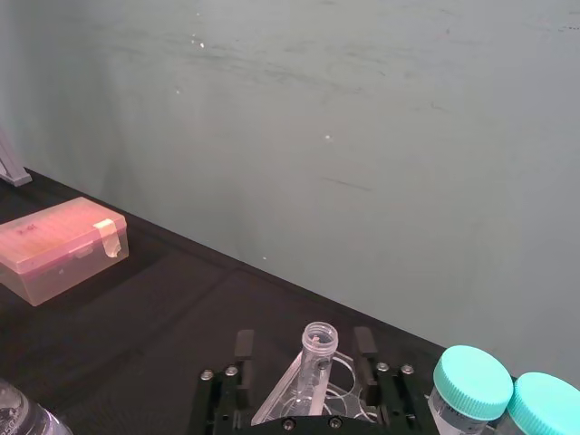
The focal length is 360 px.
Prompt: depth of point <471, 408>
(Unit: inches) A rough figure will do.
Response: 6

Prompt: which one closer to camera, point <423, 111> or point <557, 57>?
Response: point <557, 57>

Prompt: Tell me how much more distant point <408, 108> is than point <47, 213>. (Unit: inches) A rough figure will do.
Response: 9

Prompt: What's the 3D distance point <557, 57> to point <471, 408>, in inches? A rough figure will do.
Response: 21

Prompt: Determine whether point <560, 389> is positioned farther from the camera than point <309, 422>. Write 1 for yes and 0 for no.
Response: 1

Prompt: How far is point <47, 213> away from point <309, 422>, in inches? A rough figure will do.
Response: 16

